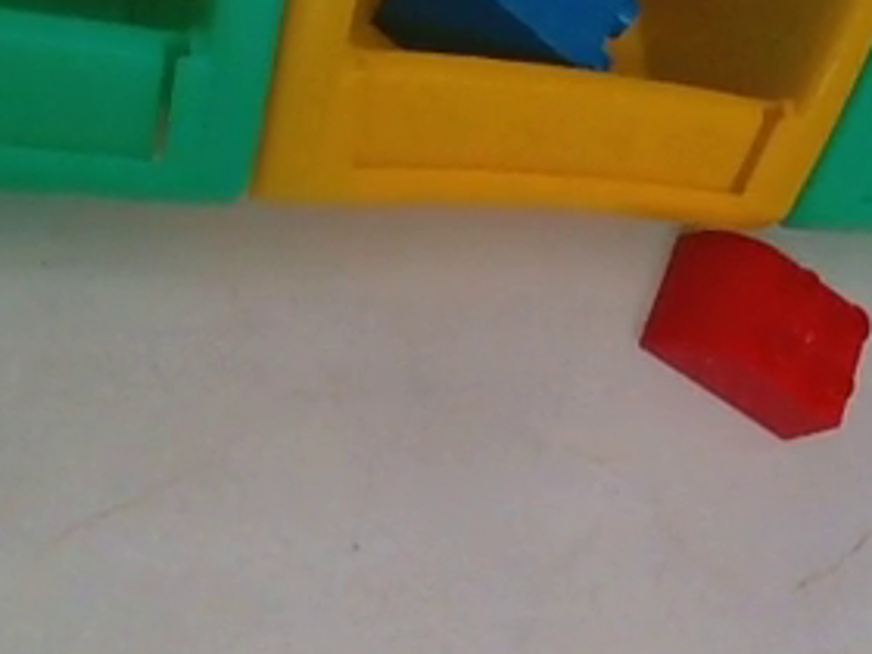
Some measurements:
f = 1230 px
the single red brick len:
5 cm
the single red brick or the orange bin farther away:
the single red brick
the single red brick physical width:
3 cm
